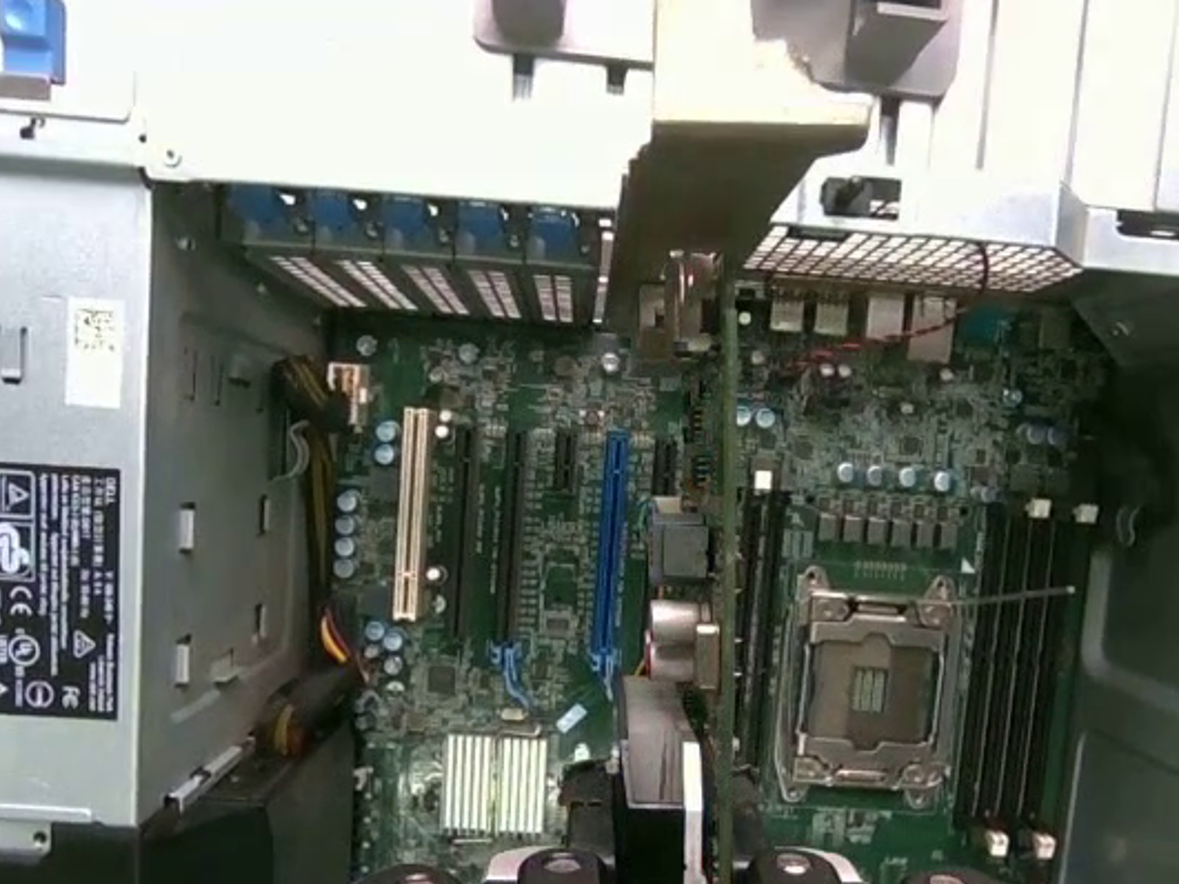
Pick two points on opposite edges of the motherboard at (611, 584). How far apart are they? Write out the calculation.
Actual size ≈ 28.7 cm
Endpoints: (337, 580), (1081, 592)
Size in pixels = √((1081 - 337)² + (592 - 580)²) = 744 px
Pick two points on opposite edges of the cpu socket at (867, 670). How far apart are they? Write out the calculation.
Actual size ≈ 8.2 cm
Endpoints: (861, 786), (872, 596)
Size in pixels = √((872 - 861)² + (786 - 596)²) = 190 px
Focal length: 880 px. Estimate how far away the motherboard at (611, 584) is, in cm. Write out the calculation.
Distance = focal length × actual size / size in pixels = 880 × 28.7 / 744 = 33.9 cm
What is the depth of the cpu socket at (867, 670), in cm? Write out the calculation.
Distance = focal length × actual size / size in pixels = 880 × 8.2 / 190 = 38.0 cm
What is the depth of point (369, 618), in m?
0.361
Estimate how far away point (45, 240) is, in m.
0.211
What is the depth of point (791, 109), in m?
0.089
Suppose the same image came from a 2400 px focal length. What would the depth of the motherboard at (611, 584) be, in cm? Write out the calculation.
Distance = focal length × actual size / size in pixels = 2400 × 28.7 / 744 = 92.6 cm
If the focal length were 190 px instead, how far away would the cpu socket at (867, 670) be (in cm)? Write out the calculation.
Distance = focal length × actual size / size in pixels = 190 × 8.2 / 190 = 8.2 cm
